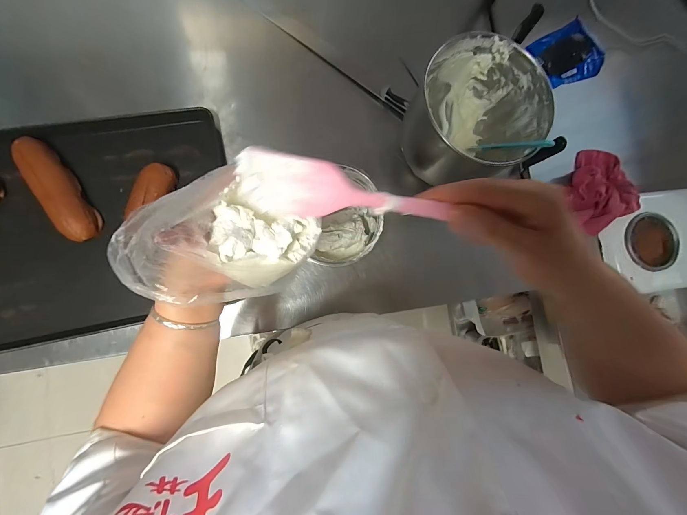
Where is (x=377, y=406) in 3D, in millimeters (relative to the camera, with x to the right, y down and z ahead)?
(25, 109, 217)

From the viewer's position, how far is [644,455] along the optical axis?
7.30 inches

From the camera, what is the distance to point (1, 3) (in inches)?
22.34

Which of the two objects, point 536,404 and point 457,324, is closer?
point 536,404

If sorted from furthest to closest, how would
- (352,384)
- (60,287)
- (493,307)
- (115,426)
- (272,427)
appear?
(493,307), (60,287), (115,426), (352,384), (272,427)

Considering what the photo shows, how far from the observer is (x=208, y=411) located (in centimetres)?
22.2

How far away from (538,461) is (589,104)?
4.658 ft

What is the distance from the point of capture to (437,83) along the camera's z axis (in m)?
0.579

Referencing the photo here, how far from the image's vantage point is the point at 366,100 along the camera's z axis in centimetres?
67.0

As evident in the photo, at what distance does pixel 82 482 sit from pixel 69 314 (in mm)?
458

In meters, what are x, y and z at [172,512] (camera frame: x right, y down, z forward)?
(-0.097, 0.145, 0.169)

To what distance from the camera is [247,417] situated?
8.33 inches

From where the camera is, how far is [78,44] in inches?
26.65

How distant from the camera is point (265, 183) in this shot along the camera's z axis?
6.80 inches

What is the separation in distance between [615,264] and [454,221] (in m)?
0.737

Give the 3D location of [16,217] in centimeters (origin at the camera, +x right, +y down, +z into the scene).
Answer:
(-61.5, -7.6, 55.8)

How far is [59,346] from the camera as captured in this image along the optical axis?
54.2 cm

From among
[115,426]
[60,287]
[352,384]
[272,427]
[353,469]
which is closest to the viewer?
[353,469]

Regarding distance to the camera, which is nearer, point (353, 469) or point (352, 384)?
point (353, 469)

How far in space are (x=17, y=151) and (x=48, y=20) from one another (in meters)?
0.334

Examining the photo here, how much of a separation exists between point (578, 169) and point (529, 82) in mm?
307

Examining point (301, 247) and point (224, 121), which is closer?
point (301, 247)

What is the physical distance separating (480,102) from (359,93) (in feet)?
0.852
